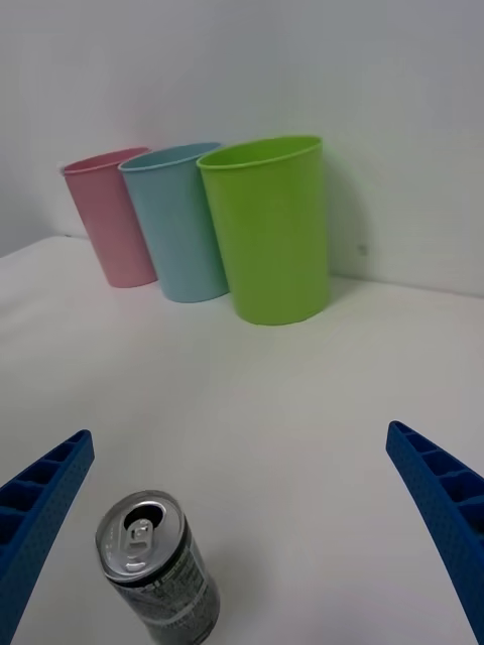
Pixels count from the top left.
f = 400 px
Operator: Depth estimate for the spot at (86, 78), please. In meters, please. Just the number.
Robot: 0.754
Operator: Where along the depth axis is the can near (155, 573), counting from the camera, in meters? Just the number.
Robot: 0.206
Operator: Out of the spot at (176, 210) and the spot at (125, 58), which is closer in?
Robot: spot at (176, 210)
